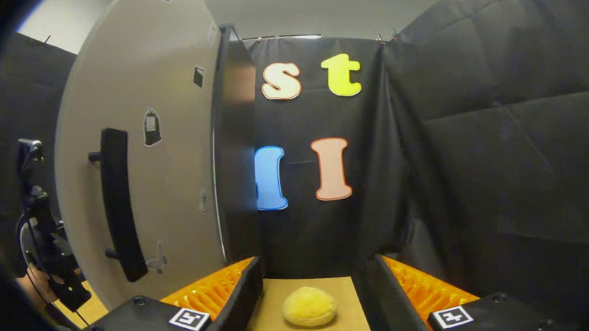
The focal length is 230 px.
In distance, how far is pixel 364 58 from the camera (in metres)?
1.01

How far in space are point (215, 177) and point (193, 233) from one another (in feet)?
0.46

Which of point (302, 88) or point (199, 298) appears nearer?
point (199, 298)

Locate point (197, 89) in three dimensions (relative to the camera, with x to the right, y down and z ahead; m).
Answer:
(-0.177, -0.152, 0.362)

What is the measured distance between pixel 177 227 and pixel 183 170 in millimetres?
96

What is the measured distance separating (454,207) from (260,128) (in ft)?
2.74

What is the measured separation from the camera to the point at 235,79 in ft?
1.69

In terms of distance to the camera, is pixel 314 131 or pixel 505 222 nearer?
pixel 505 222

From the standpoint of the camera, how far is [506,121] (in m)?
0.38

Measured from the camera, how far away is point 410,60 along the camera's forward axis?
77.4 cm

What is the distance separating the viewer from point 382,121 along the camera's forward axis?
0.97 meters

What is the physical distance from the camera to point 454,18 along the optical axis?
18.55 inches

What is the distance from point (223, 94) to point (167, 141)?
0.20 meters

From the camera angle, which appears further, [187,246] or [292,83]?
[292,83]

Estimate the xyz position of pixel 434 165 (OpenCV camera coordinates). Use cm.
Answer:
(49.0, 0.2, 69.4)

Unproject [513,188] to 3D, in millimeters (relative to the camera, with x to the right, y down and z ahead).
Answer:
(534, 68, 366)

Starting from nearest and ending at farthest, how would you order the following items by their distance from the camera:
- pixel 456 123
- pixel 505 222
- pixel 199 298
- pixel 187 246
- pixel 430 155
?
pixel 199 298, pixel 187 246, pixel 505 222, pixel 456 123, pixel 430 155

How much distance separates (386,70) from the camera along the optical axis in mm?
980

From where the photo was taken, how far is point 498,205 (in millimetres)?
409

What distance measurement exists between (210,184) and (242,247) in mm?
204

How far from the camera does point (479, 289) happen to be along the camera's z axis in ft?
1.35

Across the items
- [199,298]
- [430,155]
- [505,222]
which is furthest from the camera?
[430,155]

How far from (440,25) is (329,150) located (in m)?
0.76
